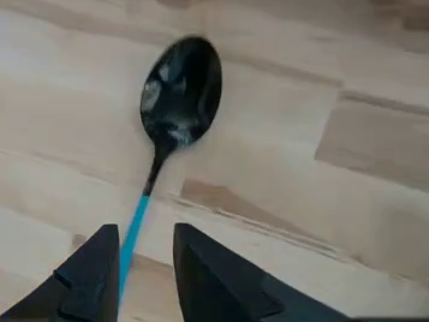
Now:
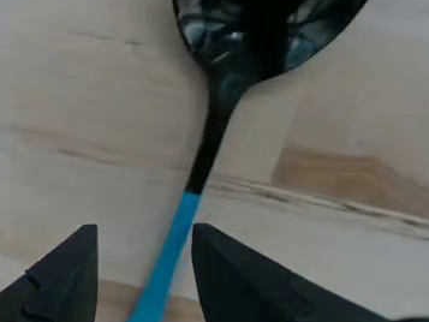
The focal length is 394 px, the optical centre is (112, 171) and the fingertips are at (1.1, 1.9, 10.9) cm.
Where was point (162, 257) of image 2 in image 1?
[131, 230]
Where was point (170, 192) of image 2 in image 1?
[135, 198]
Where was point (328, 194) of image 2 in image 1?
[207, 204]
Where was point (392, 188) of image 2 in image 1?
[236, 203]
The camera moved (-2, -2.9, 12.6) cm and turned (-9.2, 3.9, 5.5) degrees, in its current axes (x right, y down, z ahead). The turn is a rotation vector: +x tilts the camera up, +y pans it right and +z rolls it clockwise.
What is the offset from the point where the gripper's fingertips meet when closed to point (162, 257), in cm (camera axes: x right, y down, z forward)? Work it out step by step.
In image 1: (131, 230)
Lens distortion: small
With the camera's turn undone = (131, 230) rotated by (9.2, -3.9, -5.5) degrees = (107, 166)
Parallax in y = 166 - 257 = -91 px
Pixels from centre = 166 - 171 = -5 px
Depth = (focal length · move down - pixels from centre · move ahead) / parallax = (394 · (-2.9) - (-5) · 12.6) / (-91) = (-1142.6 - (-63)) / (-91) = -1079.6 / (-91) = 11.9 cm
Right of the camera = (x - centre x) · depth / focal length = (162 - 112) · 11.9 / 394 = 1.5 cm
Down from the camera = (y - centre y) · depth / focal length = (257 - 171) · 11.9 / 394 = 2.6 cm
Offset = (right, down, depth) - fingertips = (1.5, 2.6, 11.9) - (1.1, 1.9, 10.9) = (0.4, 0.7, 1.0) cm
Between the fingers? maybe
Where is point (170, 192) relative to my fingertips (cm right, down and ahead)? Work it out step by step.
In image 1: (135, 198)
Lens distortion: small
With the camera's turn undone = (135, 198) rotated by (9.2, -3.9, -5.5) degrees = (108, 134)
Parallax in x = 108 - 170 = -62 px
Pixels from centre = 108 - 112 = -4 px
Depth = (focal length · move right - pixels from centre · move ahead) / parallax = (394 · (-2) - (-4) · 12.6) / (-62) = (-788 - (-50.4)) / (-62) = -737.6 / (-62) = 11.9 cm
Right of the camera = (x - centre x) · depth / focal length = (170 - 112) · 11.9 / 394 = 1.8 cm
Down from the camera = (y - centre y) · depth / focal length = (192 - 171) · 11.9 / 394 = 0.6 cm
Offset = (right, down, depth) - fingertips = (1.8, 0.6, 11.9) - (1.1, 1.9, 10.9) = (0.7, -1.3, 1.0) cm
Between the fingers? maybe
